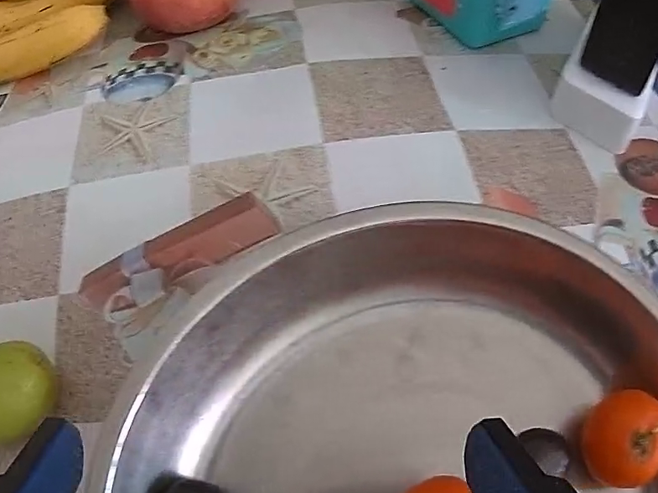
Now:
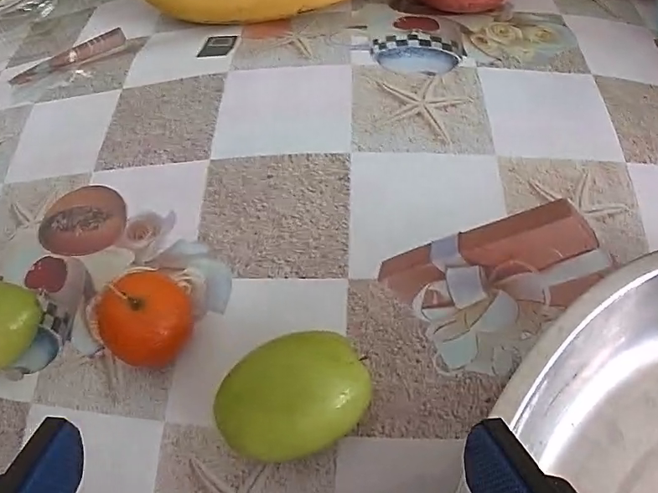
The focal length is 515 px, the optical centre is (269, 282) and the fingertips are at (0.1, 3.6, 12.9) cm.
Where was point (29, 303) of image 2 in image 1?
out of view
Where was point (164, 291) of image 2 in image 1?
out of view
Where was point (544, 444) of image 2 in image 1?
[205, 422]
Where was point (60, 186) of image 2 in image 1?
out of view
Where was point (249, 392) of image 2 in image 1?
out of view
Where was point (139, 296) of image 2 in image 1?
out of view
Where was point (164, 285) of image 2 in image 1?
out of view
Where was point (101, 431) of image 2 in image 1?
out of view
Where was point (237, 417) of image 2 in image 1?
out of view
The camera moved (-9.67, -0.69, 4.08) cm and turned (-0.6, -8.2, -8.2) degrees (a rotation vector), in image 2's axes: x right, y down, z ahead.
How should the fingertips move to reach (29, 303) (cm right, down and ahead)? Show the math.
In image 1: out of view, so can't triangulate
Depth ≈ 20.3 cm
Right of the camera ≈ -10.3 cm
Down from the camera ≈ 0.9 cm
Offset = (right, down, depth) − fingertips = (-10.3, 0.9, 20.3) − (0.1, 3.6, 12.9) = (-10.4, -2.7, 7.4) cm
Between the fingers? no
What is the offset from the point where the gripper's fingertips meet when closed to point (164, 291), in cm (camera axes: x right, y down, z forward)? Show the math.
In image 1: out of view, so can't triangulate
Depth ≈ 18.7 cm
Right of the camera = (x − centre x) × depth / focal length = (164 − 269) × 18.7 / 515 = -3.8 cm
Down from the camera = (y − centre y) × depth / focal length = (291 − 282) × 18.7 / 515 = 0.3 cm
Offset = (right, down, depth) − fingertips = (-3.8, 0.3, 18.7) − (0.1, 3.6, 12.9) = (-3.9, -3.3, 5.8) cm
Between the fingers? no
